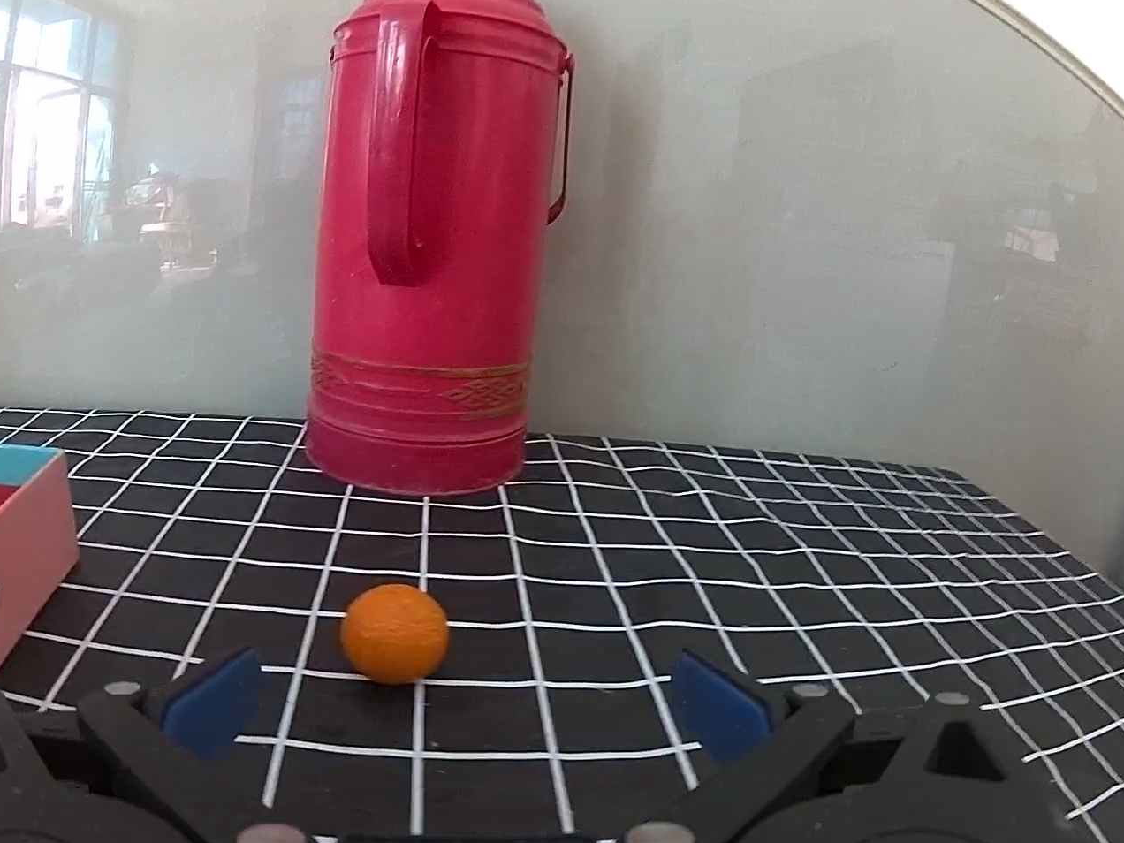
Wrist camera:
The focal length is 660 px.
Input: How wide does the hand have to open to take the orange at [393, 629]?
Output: 1.5 inches
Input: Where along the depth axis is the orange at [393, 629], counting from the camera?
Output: 8.8 inches
